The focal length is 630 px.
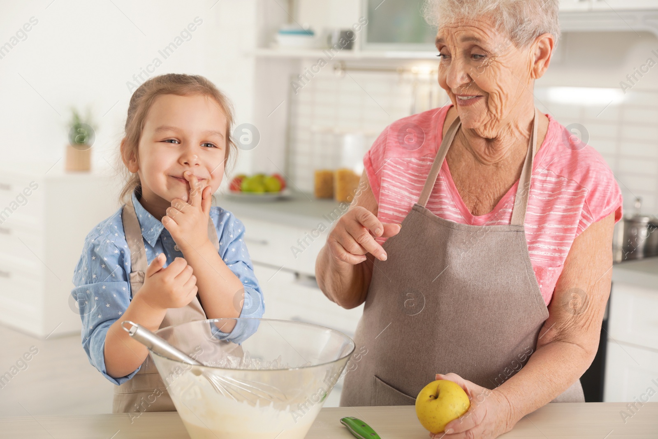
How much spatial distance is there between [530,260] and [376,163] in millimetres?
352

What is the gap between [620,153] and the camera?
2.29 meters

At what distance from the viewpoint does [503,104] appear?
42.9 inches

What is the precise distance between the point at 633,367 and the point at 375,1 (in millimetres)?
1786

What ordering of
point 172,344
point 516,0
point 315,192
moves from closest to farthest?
point 172,344 < point 516,0 < point 315,192

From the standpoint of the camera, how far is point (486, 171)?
118 cm

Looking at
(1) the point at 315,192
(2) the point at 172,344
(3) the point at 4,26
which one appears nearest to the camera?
(2) the point at 172,344

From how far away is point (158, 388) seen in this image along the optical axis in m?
1.01

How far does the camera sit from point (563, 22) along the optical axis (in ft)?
6.82

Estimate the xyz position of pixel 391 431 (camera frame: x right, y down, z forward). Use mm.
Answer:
(90, 303, 895)

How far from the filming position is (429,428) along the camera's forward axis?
876 millimetres

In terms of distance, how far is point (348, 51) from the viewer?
9.39 feet

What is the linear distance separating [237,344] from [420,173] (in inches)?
20.6

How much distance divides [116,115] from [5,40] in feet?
2.35

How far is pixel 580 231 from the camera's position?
1.07 meters

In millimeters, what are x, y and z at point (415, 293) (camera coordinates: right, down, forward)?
(157, 134, 1140)

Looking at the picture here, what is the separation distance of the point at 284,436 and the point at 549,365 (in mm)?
461

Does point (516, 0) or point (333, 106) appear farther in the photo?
point (333, 106)

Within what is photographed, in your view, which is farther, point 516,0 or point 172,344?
point 516,0

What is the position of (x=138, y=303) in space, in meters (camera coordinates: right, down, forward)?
(-0.25, 0.11, 0.83)

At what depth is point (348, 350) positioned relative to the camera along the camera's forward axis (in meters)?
0.81

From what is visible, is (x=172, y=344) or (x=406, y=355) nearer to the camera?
(x=172, y=344)

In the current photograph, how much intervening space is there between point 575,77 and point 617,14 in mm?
387
